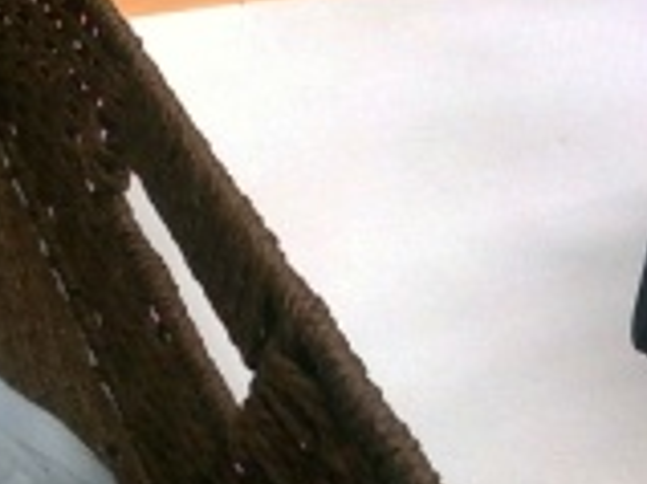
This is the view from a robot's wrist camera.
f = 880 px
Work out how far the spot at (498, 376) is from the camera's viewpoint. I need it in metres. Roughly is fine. 0.34 metres
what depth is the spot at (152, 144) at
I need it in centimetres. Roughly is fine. 22 centimetres
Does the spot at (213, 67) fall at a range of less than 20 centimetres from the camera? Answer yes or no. no
